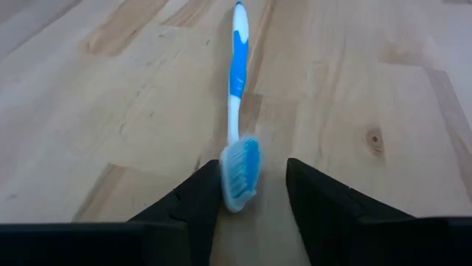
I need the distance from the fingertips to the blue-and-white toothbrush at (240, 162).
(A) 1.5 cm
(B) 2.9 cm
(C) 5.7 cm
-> (A) 1.5 cm
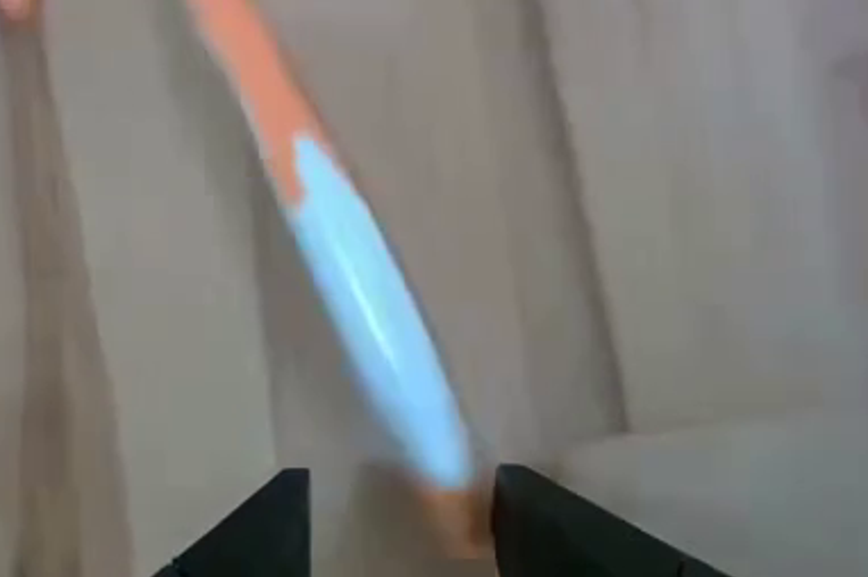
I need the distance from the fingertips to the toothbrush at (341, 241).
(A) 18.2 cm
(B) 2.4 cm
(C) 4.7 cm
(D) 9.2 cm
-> (C) 4.7 cm
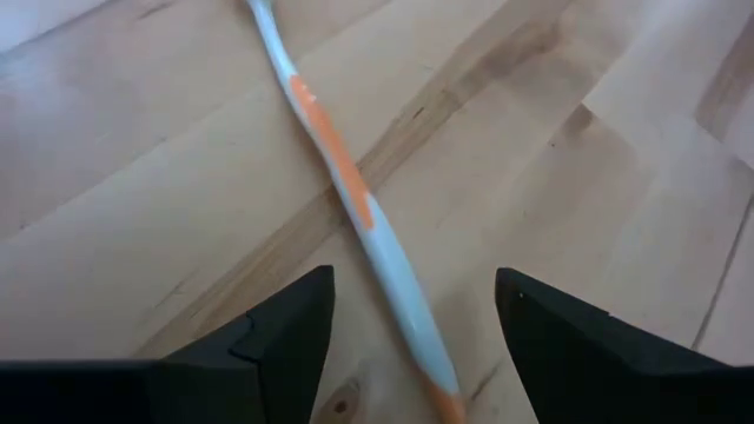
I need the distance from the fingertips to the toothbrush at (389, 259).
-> 1.0 cm
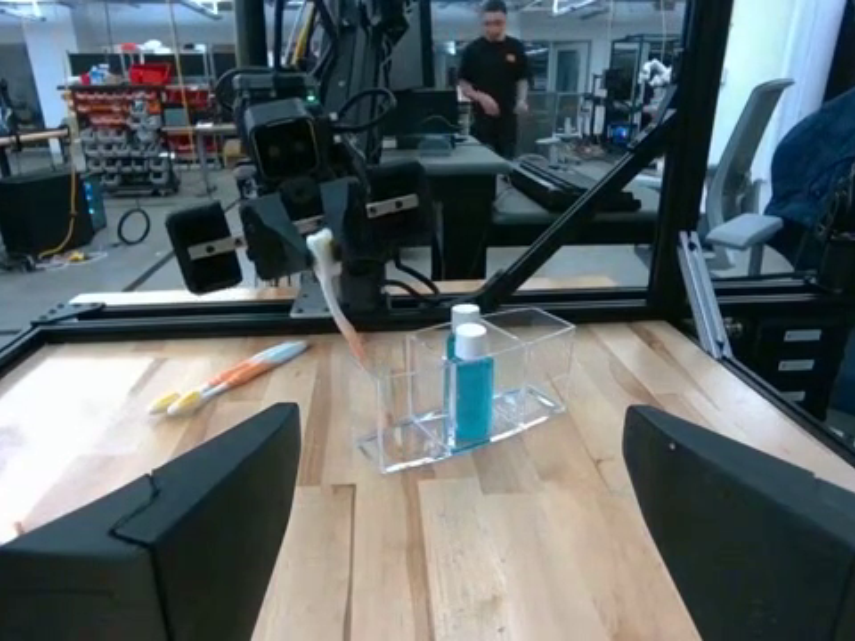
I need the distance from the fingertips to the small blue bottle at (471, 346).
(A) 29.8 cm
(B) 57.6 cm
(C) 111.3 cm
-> (A) 29.8 cm
